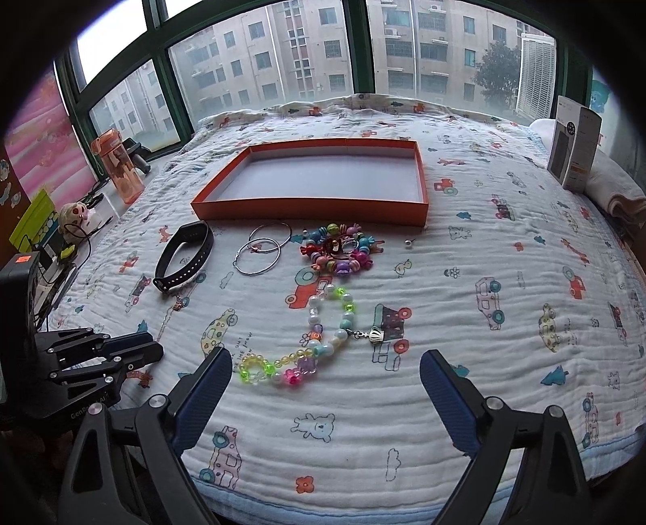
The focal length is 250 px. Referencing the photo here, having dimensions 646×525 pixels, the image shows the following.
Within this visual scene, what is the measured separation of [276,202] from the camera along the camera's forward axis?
0.269m

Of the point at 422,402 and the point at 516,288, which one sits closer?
the point at 422,402

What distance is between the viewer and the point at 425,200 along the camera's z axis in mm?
241

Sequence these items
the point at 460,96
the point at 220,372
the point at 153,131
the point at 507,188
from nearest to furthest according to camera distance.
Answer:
the point at 220,372 < the point at 507,188 < the point at 460,96 < the point at 153,131

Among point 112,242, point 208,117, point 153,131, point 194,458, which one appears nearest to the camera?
point 194,458

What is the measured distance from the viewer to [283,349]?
0.600 feet

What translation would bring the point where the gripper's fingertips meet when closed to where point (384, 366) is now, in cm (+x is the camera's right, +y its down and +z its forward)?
(4.1, 2.5, 3.4)

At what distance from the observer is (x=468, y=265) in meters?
0.210

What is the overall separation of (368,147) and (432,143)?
0.147 metres

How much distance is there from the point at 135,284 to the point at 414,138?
1.771ft

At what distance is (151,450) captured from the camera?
43 millimetres

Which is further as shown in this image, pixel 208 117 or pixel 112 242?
pixel 208 117

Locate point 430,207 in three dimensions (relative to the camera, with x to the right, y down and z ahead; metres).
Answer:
(0.128, -0.087, 0.272)

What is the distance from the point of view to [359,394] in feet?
0.501

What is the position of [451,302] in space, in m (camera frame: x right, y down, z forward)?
(0.106, 0.019, 0.189)

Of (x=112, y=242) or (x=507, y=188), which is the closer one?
(x=507, y=188)

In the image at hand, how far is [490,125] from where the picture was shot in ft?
1.492

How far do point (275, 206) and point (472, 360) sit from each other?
25.2 centimetres

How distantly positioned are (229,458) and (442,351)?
0.169m

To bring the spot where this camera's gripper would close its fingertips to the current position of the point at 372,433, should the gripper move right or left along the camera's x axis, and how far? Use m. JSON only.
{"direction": "right", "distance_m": 0.029}

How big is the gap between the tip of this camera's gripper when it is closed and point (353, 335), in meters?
0.058

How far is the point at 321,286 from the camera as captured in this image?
219 millimetres

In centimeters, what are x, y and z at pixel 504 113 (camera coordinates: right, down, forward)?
(52.7, -48.7, 45.7)

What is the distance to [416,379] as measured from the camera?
6.04 inches

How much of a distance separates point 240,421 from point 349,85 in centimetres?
75.3

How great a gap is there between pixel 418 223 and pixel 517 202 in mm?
184

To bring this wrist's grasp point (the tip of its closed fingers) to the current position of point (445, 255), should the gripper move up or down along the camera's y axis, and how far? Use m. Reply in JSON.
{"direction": "up", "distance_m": 0.061}
